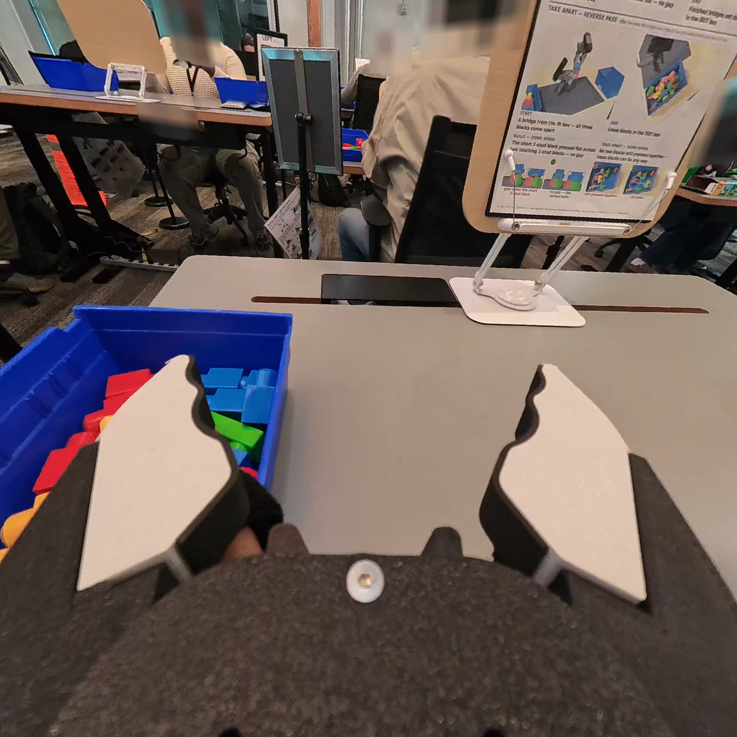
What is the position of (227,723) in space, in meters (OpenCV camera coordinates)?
(-0.017, 0.042, 0.037)

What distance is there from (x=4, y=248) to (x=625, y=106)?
254.1 cm

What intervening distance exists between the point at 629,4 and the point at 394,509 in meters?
0.604

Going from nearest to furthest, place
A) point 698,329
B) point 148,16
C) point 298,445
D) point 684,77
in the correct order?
point 298,445 → point 684,77 → point 698,329 → point 148,16

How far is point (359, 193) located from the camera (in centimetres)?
366.7

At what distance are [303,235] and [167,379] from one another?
1232 millimetres

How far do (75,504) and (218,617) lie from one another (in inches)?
1.68

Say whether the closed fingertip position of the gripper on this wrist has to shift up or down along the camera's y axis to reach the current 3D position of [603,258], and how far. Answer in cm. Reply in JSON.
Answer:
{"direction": "up", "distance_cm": 100.7}

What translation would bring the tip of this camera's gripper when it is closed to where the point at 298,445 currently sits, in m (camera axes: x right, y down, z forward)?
(-0.074, 0.092, 0.187)

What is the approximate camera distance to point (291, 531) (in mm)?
59

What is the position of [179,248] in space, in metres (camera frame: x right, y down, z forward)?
(-1.425, -0.909, 2.335)

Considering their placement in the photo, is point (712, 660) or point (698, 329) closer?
point (712, 660)

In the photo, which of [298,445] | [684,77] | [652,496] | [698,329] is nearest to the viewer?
[652,496]

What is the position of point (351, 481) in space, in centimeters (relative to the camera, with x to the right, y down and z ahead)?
(-1.7, 11.2, 30.7)

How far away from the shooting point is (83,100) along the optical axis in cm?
126.2

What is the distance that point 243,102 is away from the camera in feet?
5.093

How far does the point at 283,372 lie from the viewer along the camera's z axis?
0.869 ft

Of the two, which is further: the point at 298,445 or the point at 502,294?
the point at 502,294

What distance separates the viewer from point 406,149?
3.306ft

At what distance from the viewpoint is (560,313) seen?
1.904 ft

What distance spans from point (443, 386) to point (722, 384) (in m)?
0.438

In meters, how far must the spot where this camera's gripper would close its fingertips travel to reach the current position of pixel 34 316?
2.287

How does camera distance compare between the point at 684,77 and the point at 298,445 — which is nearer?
the point at 298,445

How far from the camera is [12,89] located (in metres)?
1.365

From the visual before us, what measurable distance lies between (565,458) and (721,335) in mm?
788

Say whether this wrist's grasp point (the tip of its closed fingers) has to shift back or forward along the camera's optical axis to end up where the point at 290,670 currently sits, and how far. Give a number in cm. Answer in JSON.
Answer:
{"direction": "back", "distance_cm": 10.3}

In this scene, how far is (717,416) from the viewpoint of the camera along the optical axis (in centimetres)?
41.7
